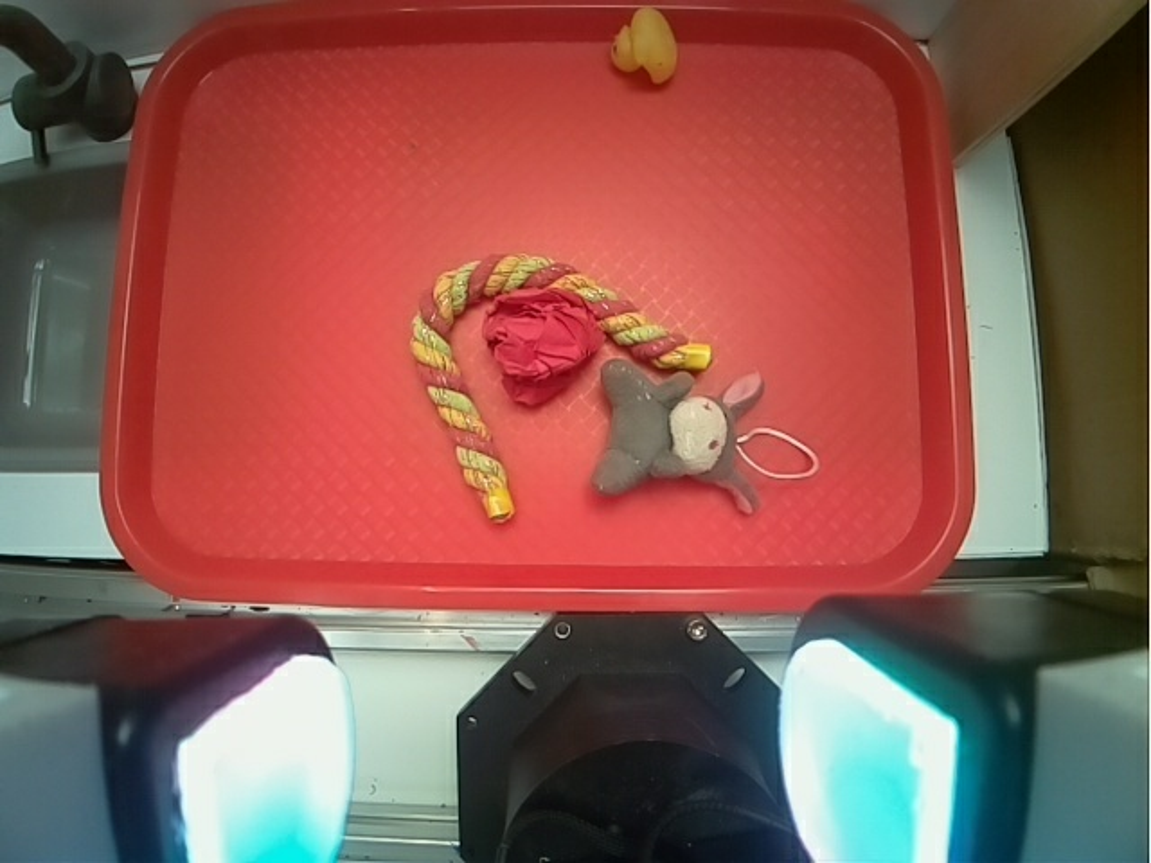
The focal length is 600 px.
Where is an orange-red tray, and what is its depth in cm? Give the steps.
Position in the image: (272, 216)
Opposite edges: (115, 306), (963, 306)
Size in the image = 963 - 115 = 848 px
Real size ~ 41.7 cm
Depth = focal length * real size / size in the image = 600 * 41.7 / 848 = 29.5 cm
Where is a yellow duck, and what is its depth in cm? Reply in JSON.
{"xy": [646, 45], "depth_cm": 28.6}
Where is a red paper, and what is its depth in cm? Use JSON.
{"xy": [542, 346], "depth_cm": 25.9}
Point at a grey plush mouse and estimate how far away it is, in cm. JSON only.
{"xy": [668, 432], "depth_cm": 26.3}
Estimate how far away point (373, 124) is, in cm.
30.0
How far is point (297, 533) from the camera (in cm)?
28.8
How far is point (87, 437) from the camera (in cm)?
29.7
